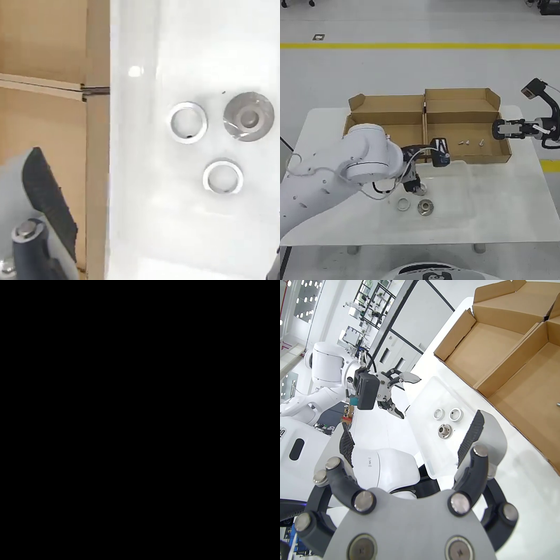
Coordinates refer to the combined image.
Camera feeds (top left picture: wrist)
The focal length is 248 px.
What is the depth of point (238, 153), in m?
0.299
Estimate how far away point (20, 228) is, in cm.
7.4
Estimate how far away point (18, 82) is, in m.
0.266
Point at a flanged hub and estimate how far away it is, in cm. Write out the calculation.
Location: (249, 117)
Edges: (233, 136), (264, 96)
Apparent size = √((264 − 233)² + (136 − 96)²) = 51 px
Real size ≈ 5.5 cm
Distance = focal length × real size / apparent size = 248 × 5.5 / 51 = 26.7 cm
